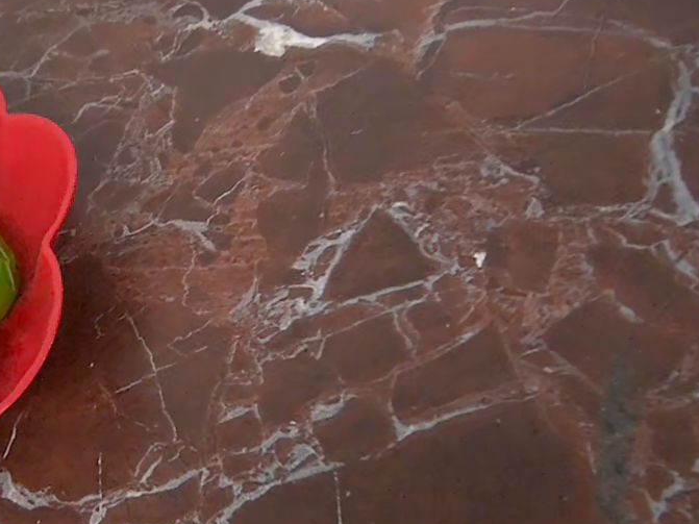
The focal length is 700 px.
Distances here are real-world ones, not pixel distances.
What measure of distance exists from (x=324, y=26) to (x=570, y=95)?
4.89 inches

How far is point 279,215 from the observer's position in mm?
332

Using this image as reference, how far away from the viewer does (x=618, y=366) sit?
28.2 cm

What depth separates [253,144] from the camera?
0.36 meters

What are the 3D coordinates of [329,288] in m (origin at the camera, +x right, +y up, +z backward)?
(-0.011, -0.011, -0.310)

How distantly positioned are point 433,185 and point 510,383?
90mm

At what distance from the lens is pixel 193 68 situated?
0.39 meters

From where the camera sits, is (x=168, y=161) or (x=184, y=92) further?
(x=184, y=92)

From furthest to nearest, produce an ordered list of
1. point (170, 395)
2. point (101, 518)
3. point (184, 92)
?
1. point (184, 92)
2. point (170, 395)
3. point (101, 518)

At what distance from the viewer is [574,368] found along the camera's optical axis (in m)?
0.28

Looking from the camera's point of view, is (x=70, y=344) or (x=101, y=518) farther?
(x=70, y=344)

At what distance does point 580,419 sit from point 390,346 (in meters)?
0.07

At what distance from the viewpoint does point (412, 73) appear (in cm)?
36.9

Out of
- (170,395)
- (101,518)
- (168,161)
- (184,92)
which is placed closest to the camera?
(101,518)

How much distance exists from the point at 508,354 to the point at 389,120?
0.402 ft

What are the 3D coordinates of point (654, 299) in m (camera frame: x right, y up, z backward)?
(0.101, -0.014, -0.294)

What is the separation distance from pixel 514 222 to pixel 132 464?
0.18 meters

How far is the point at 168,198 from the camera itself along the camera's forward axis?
0.34 m

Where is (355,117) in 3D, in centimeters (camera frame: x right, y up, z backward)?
(-0.1, 6.4, -35.8)

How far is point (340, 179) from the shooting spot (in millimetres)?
339

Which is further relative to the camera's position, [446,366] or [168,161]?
[168,161]

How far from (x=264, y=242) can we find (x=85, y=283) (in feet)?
0.29

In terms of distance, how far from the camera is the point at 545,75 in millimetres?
357
